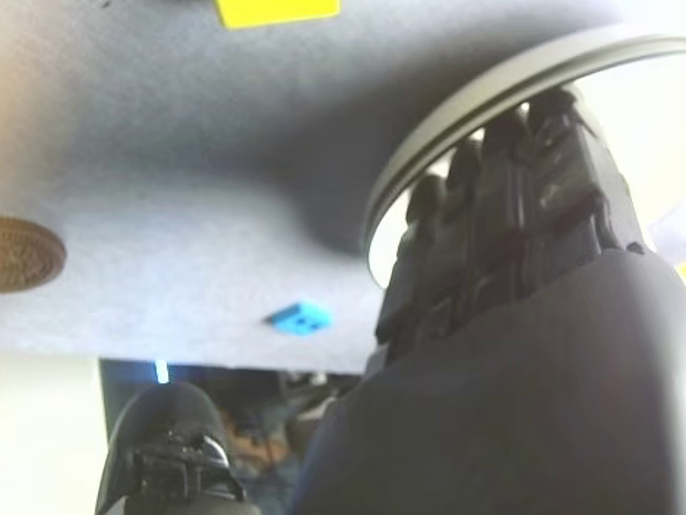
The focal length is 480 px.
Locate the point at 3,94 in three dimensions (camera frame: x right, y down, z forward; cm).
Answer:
(-9.2, -4.4, 14.7)

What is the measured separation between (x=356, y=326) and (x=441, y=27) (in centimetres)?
28.1

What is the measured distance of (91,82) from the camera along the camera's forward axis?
0.149m

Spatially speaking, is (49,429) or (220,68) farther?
(49,429)

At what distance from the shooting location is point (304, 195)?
22.0 centimetres

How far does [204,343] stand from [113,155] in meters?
0.190

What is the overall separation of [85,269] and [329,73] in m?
0.142

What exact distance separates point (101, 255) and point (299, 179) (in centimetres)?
9.0

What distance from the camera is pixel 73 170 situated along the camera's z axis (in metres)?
0.177

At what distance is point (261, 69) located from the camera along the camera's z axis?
0.515 feet

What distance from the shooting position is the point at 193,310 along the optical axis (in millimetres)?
293

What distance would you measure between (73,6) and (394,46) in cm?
8.8

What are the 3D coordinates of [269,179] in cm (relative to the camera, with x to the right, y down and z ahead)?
(-2.9, -3.2, 20.4)

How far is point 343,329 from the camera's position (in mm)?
401

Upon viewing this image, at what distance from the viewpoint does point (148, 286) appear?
25.6 centimetres

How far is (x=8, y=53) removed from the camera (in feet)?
0.448

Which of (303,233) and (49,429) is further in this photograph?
(49,429)

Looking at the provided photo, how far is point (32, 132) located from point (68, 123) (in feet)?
0.034

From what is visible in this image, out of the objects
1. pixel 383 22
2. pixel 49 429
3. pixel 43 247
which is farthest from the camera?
pixel 49 429

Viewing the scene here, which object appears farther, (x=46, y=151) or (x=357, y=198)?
(x=357, y=198)

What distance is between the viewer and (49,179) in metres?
0.178

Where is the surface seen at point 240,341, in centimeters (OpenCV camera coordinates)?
(-7.1, 6.0, 35.6)

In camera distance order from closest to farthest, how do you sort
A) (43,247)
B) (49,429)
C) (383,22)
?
1. (383,22)
2. (43,247)
3. (49,429)
